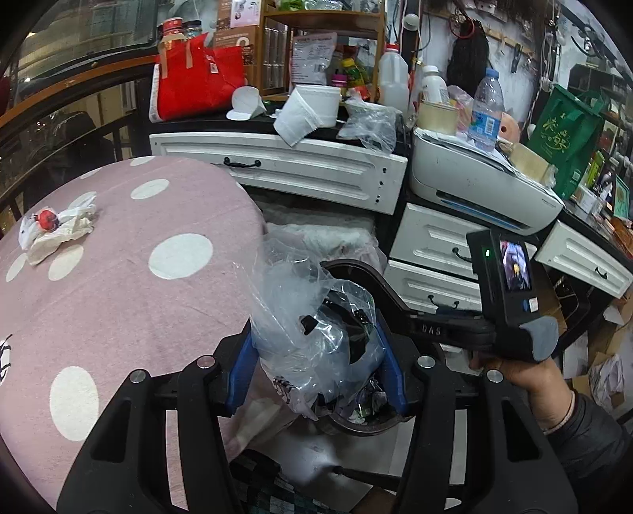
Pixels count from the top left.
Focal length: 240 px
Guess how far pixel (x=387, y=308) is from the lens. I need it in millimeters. 423 mm
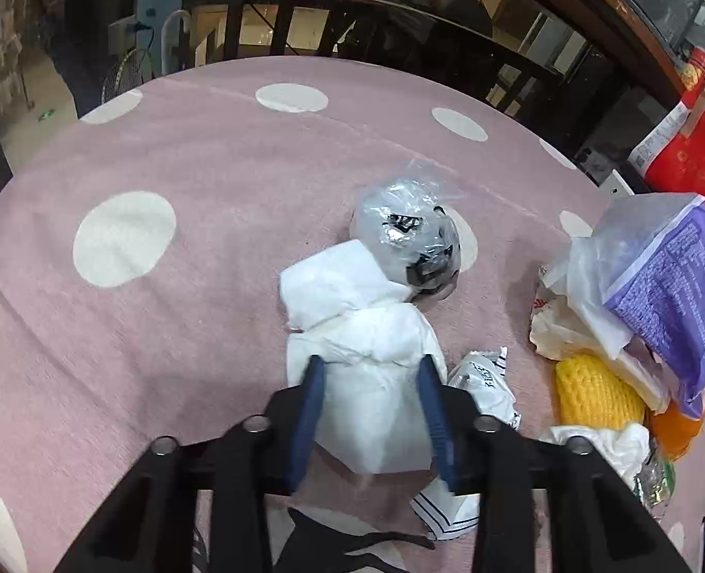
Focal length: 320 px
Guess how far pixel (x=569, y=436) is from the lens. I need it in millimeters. 95 mm
